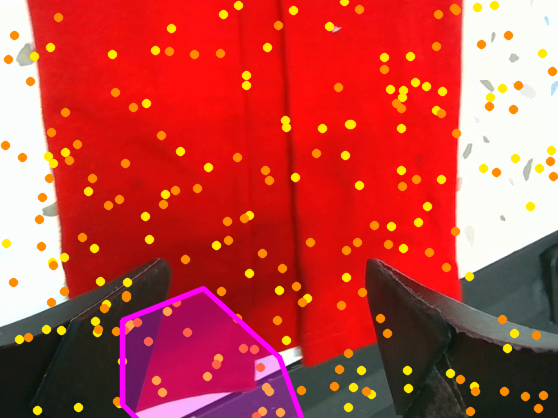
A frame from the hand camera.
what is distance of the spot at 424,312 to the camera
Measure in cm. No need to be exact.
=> Around 9 cm.
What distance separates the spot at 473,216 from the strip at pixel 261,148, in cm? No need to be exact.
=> Approximately 17 cm.
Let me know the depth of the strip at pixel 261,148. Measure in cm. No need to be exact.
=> Roughly 18 cm.
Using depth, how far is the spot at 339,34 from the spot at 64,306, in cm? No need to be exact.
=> 18 cm
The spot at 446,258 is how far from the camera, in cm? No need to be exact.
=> Around 24 cm.
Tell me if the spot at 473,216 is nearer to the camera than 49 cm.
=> yes
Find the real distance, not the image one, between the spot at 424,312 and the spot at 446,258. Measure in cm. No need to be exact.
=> It comes to 17 cm.
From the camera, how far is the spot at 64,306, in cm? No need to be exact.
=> Roughly 9 cm from the viewpoint.
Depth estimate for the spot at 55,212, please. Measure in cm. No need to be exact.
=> The spot at 55,212 sits about 15 cm away.
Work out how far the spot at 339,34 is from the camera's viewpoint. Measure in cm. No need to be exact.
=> 18 cm or so.
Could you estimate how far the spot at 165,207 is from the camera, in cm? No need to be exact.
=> Estimated at 16 cm.
